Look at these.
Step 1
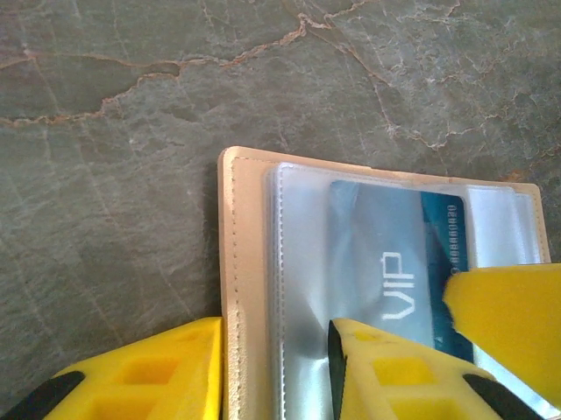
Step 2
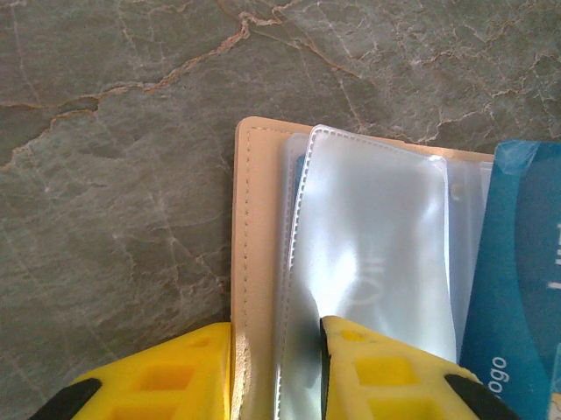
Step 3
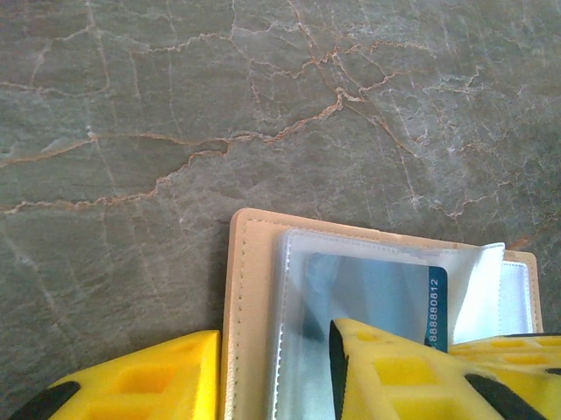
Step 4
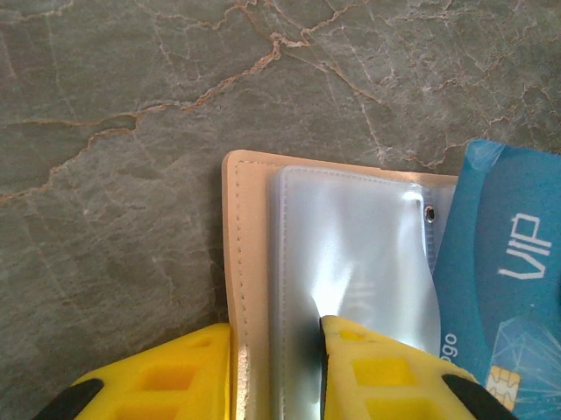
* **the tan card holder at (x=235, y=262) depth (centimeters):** 9.5
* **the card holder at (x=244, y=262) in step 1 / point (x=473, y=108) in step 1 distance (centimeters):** 14.5
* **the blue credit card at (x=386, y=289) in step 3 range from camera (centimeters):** 10.9
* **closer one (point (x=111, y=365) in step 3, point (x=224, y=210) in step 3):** point (x=111, y=365) in step 3
